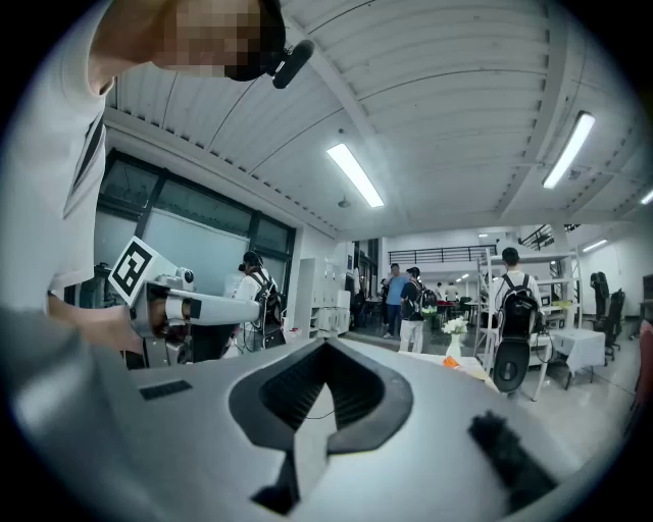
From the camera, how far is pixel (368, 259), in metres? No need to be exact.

5.1

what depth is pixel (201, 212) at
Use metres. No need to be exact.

1.9

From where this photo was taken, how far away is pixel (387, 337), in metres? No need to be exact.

3.1

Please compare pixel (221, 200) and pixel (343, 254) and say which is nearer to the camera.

pixel (221, 200)

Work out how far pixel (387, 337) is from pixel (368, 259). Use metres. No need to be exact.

2.7

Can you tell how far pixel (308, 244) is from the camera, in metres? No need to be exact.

3.3

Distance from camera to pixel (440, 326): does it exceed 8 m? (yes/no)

No

